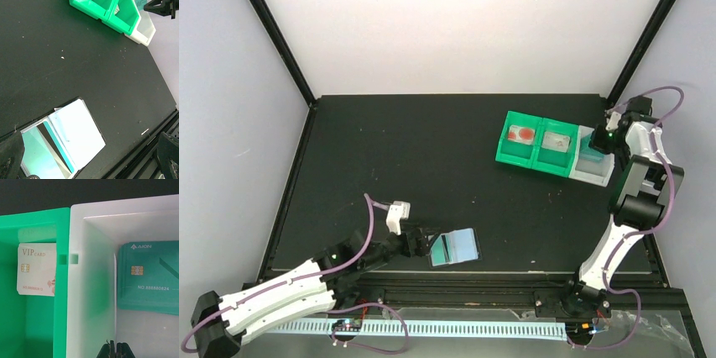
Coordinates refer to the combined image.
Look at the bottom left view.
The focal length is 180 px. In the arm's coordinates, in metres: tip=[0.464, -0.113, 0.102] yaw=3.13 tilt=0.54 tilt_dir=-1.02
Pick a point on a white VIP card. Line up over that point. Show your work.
White VIP card: pixel (36, 269)
Spot straight below the gripper: (142, 322)
Error right in the image: about -0.109 m
Error up in the image: about 0.056 m
Image right, in the arm's axes = (cos(yaw), sin(yaw)) = (cos(3.13), sin(3.13)) = (-1.000, 0.012)
Image up, in the arm's axes = (-sin(yaw), cos(yaw)) = (-0.012, -1.000)
Move = error right * image right + error up * image up = -0.109 * (-1.000, 0.012) + 0.056 * (-0.012, -1.000) = (0.108, -0.057) m
New position = tip + move = (0.464, -0.113) + (0.108, -0.057) = (0.572, -0.170) m
Length of the move = sqrt(0.108^2 + (-0.057)^2) = 0.122 m
Lined up already (within 0.02 m)? 0.122 >= 0.02, so no
